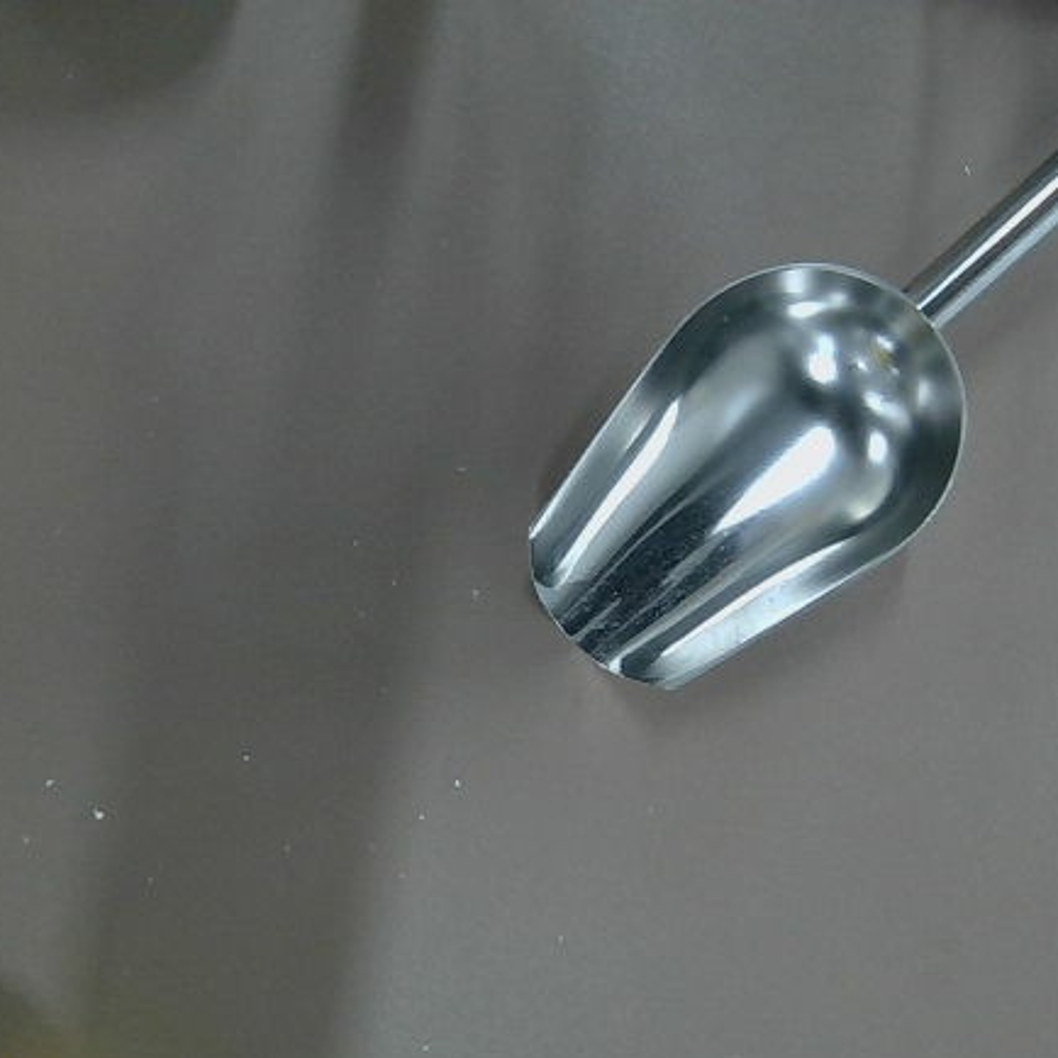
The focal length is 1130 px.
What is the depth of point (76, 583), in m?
0.38
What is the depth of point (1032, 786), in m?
0.38
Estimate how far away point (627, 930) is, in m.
0.38
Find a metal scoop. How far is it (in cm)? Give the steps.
Location: (781, 444)
Edge pixels: (750, 275), (956, 447)
Apparent size = √((956 - 750)² + (447 - 275)²) = 268 px
Actual size ≈ 8.2 cm
Distance = focal length × actual size / apparent size = 1130 × 8.2 / 268 = 34.6 cm
